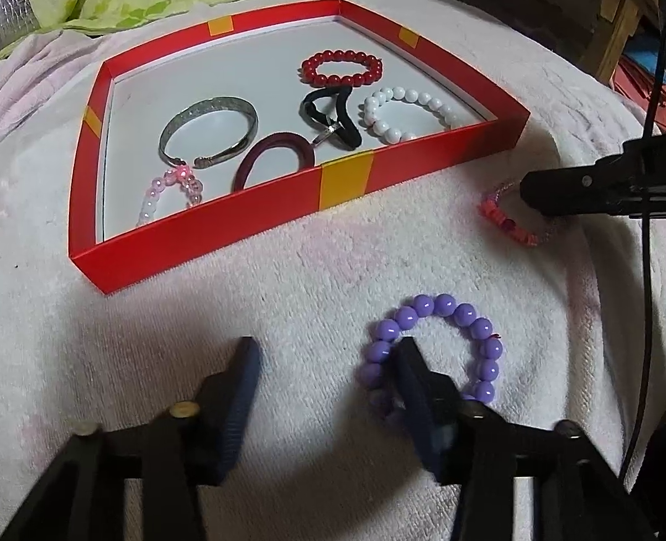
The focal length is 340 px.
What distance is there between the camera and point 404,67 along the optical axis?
24.3 centimetres

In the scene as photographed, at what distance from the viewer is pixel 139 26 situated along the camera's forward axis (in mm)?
398

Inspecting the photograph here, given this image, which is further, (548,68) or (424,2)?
(424,2)

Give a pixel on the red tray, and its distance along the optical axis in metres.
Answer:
(242, 222), 0.141 metres

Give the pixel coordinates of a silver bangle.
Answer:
(209, 135)

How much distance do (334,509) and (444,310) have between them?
89mm

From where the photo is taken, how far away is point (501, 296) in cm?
14.0

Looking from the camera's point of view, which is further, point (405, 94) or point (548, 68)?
point (548, 68)

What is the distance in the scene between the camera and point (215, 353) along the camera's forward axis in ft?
0.413

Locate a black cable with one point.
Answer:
(647, 277)

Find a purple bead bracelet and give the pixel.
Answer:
[441,349]

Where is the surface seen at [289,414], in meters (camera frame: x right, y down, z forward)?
(-0.016, 0.053, 0.116)

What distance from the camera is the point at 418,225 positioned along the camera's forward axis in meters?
0.158

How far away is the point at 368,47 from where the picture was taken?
26.3 centimetres

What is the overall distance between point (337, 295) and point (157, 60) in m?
0.305

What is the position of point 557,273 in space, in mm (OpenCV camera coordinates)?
(115, 2, 146)

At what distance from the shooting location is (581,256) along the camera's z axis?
0.150 m

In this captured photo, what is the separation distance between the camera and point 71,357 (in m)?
0.121

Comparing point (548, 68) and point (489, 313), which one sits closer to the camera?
point (489, 313)

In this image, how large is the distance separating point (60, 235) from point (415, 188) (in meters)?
0.214

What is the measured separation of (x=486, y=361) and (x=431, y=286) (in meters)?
0.040
